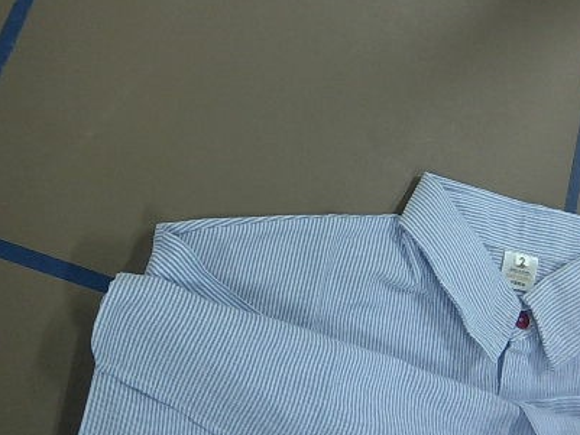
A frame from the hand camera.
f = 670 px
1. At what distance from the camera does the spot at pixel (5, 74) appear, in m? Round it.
0.38 meters
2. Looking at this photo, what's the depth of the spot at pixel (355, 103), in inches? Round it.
18 inches
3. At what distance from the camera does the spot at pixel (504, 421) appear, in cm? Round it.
45 centimeters
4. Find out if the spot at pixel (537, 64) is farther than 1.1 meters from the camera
no
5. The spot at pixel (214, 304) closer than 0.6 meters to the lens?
yes
